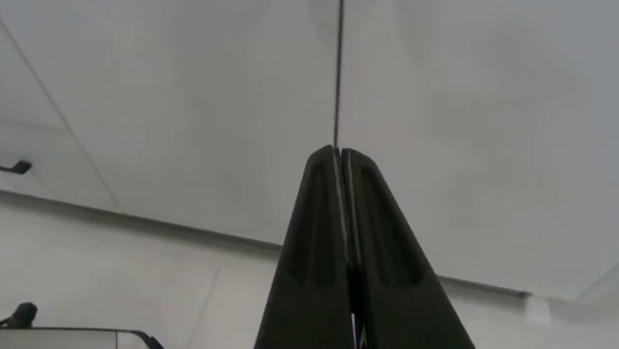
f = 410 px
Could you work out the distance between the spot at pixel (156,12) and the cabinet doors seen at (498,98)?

34.7 cm.

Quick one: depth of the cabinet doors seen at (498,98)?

39.1 cm.

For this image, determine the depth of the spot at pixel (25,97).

54.0 cm.

